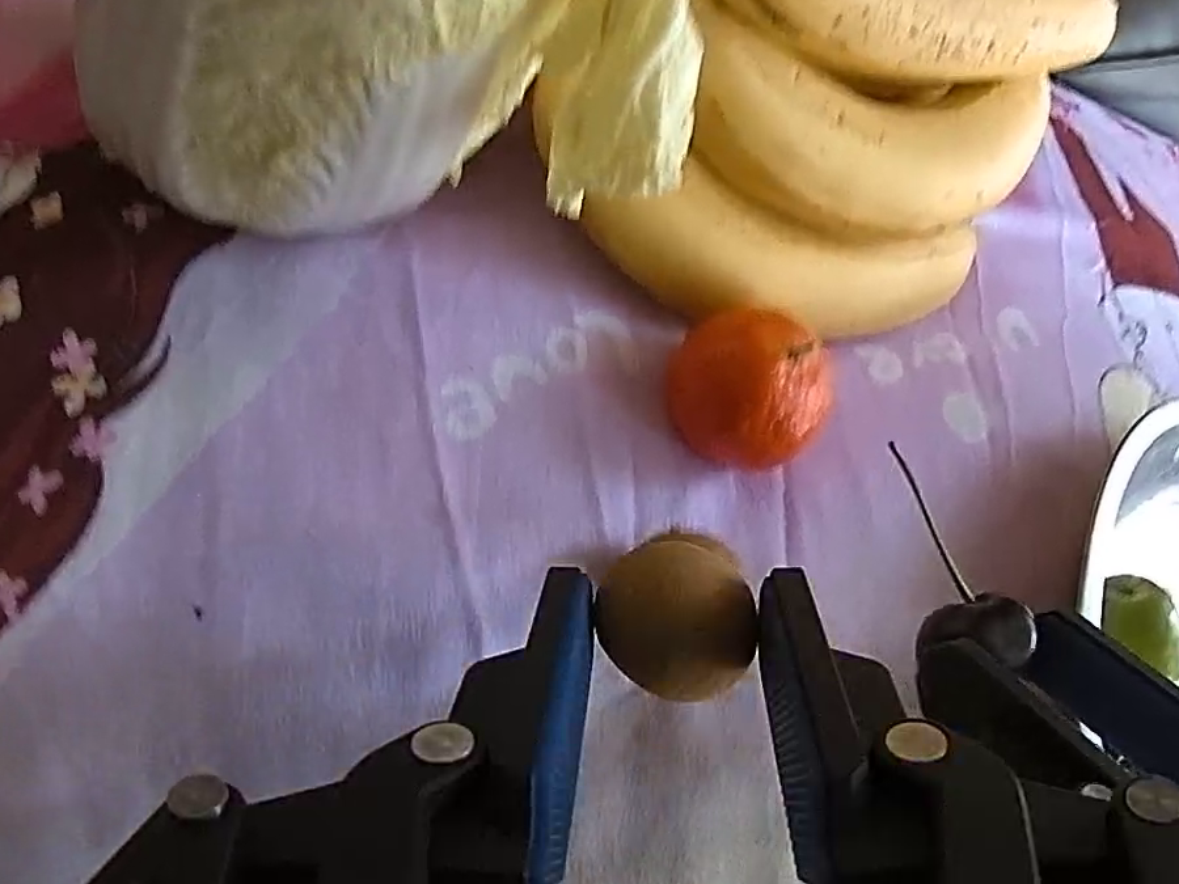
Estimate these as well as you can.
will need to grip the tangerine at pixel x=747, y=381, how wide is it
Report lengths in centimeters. 4 cm
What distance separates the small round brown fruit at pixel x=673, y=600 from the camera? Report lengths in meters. 0.12 m
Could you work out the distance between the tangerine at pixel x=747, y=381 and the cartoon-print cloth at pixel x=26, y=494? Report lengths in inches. 7 in
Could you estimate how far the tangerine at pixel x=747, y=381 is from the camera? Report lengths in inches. 7 in
